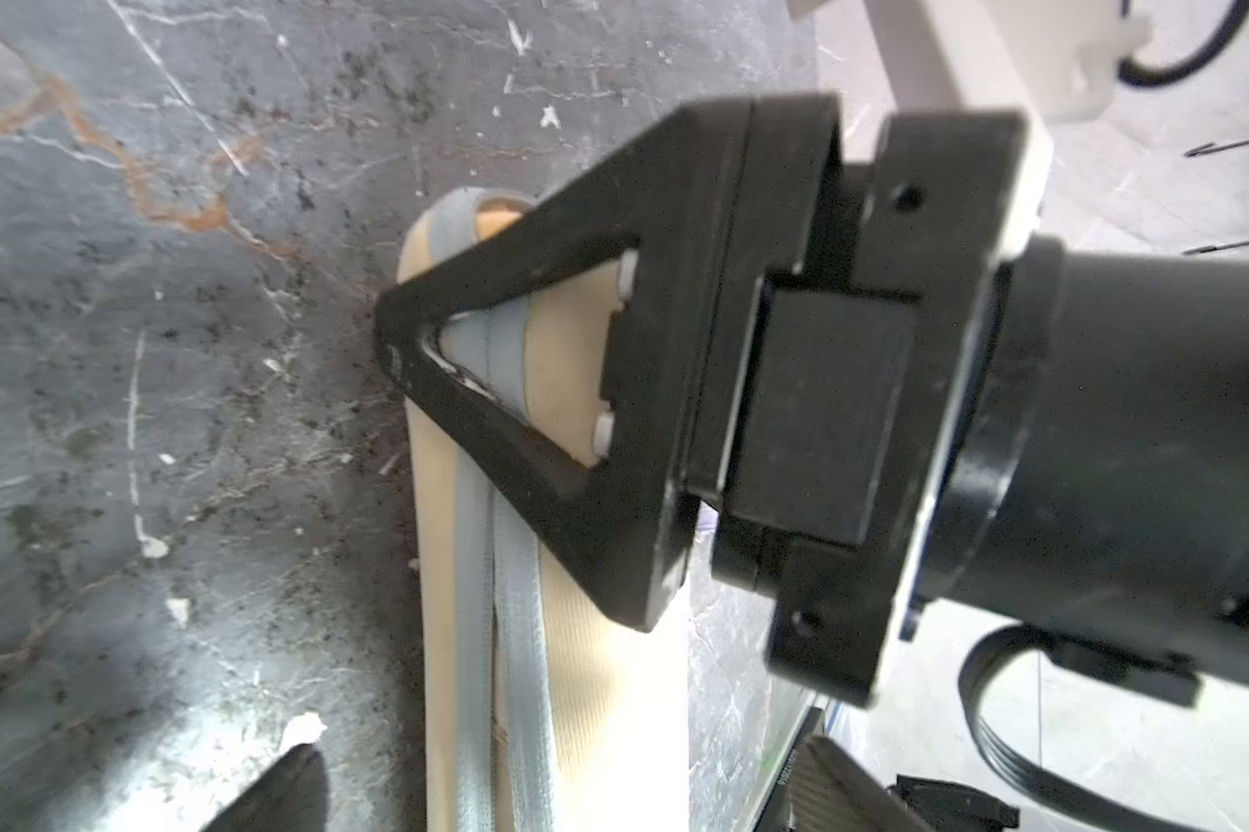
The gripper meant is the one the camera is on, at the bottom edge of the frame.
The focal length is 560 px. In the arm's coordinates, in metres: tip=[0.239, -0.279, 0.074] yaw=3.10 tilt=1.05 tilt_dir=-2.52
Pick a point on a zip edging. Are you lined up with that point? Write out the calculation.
Zip edging: pixel (514, 590)
Going straight down, the gripper lands at: (345, 709)
Offset right in the picture ≈ 0.008 m
Offset up in the picture ≈ 0.027 m
Picture right, in the arm's axes = (cos(yaw), sin(yaw)) = (cos(3.10), sin(3.10)) = (-0.999, 0.042)
Picture up, in the arm's axes = (-sin(yaw), cos(yaw)) = (-0.042, -0.999)
Move = offset right × picture right + offset up × picture up = 0.008 × (-0.999, 0.042) + 0.027 × (-0.042, -0.999) = (-0.009, -0.027) m
New position = tip + move = (0.239, -0.279) + (-0.009, -0.027) = (0.230, -0.306) m
Length of the move = √((-0.009)² + (-0.027)²) = 0.028 m
Lined up (within 0.02 m)? 0.028 ≥ 0.02, so no
